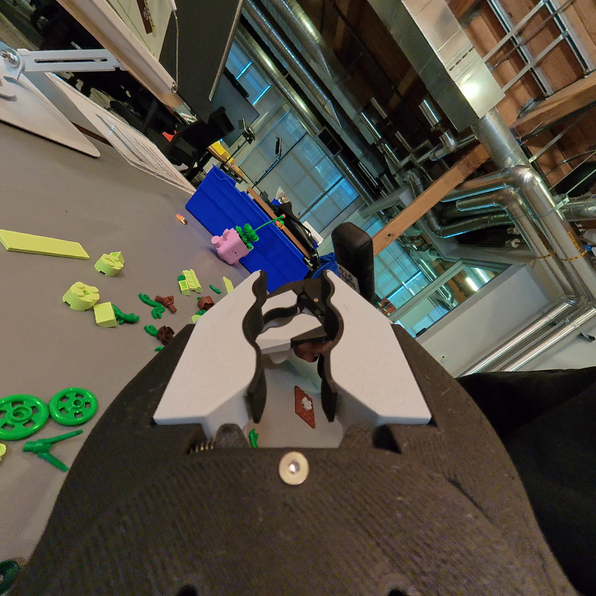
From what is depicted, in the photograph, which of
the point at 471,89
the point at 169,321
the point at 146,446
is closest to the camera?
the point at 146,446

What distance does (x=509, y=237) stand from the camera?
10.671 ft

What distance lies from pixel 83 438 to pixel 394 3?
327.5 centimetres

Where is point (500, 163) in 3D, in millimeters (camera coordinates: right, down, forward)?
(1934, -1280, 2384)

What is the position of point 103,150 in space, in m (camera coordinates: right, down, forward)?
(-0.297, -0.224, 0.381)

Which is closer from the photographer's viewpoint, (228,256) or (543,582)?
(543,582)

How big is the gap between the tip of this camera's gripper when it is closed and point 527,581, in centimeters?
13.3

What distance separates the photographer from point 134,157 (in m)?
0.479

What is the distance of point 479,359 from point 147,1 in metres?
3.723

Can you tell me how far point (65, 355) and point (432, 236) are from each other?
5083 millimetres

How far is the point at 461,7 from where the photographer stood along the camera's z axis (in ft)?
7.117

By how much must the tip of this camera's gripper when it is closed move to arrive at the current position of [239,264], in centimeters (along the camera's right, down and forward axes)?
(-12.6, -5.8, 38.6)

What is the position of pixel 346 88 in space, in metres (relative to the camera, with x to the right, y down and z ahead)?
(0.811, -3.495, 4.174)

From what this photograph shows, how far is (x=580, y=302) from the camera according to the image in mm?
2534

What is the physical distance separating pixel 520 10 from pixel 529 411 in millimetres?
3596

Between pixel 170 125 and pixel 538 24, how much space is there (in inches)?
130.24

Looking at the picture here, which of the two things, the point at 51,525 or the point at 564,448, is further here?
the point at 564,448

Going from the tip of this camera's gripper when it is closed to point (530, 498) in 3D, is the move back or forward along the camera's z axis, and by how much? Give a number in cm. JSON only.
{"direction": "forward", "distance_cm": 9.6}

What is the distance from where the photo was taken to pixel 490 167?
9.734 feet

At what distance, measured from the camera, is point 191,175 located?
9.260ft

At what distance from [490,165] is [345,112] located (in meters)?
3.052

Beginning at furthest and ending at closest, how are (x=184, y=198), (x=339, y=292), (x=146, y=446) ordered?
(x=184, y=198)
(x=339, y=292)
(x=146, y=446)

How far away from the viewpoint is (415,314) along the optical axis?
15.112 feet

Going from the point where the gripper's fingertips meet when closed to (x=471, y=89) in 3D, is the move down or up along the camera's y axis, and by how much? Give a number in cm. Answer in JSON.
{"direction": "up", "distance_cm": 176.8}

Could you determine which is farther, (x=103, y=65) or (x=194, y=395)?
(x=103, y=65)

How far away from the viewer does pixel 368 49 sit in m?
3.636

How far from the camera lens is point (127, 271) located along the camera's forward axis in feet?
0.749
